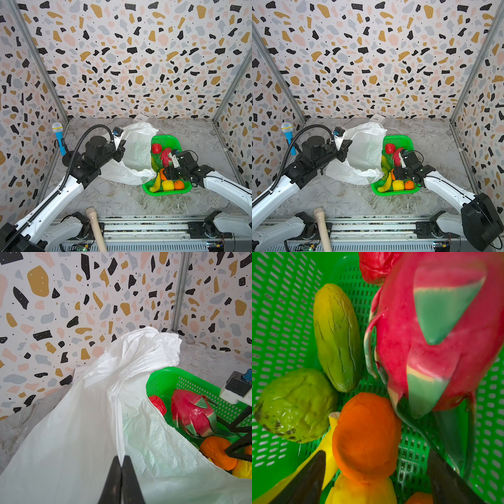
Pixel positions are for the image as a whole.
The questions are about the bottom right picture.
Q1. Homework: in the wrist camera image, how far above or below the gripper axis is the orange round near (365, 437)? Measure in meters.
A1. Approximately 0.003 meters up.

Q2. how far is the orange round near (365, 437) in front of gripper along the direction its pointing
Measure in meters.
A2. Approximately 0.013 meters.

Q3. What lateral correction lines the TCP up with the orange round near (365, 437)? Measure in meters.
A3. 0.007 meters left, approximately.

